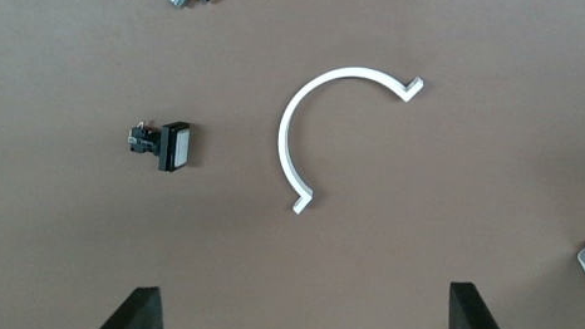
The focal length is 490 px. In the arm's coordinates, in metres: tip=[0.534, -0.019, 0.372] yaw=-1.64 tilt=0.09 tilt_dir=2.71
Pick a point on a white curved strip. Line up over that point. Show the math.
White curved strip: pixel (284, 133)
Going straight down, the gripper lands at: (341, 107)
Gap right in the image ~ -0.060 m
Gap up in the image ~ -0.024 m
Image right, in the arm's axes = (cos(yaw), sin(yaw)) = (cos(-1.64), sin(-1.64)) = (-0.069, -0.998)
Image up, in the arm's axes = (-sin(yaw), cos(yaw)) = (0.998, -0.069)
Move = gap right * image right + gap up * image up = -0.060 * (-0.069, -0.998) + (-0.024) * (0.998, -0.069) = (-0.020, 0.062) m
Goal = tip + move = (0.534, -0.019) + (-0.020, 0.062) = (0.514, 0.043) m
Distance to move = sqrt((-0.020)**2 + 0.062**2) = 0.065 m
Already lined up (within 0.02 m)? 0.065 >= 0.02, so no
